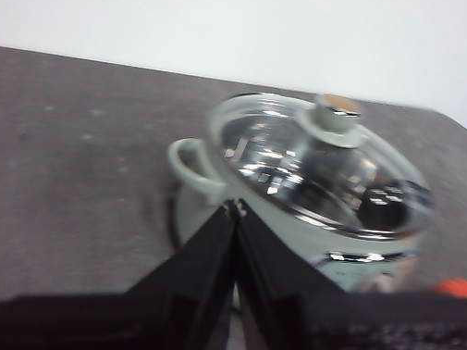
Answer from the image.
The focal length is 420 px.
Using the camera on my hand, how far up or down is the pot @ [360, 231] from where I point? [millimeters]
Down 120 millimetres.

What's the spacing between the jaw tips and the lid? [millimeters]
Roughly 319 millimetres.

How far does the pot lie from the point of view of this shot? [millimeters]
Roughly 329 millimetres.

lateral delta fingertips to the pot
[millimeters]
Right 99 millimetres.

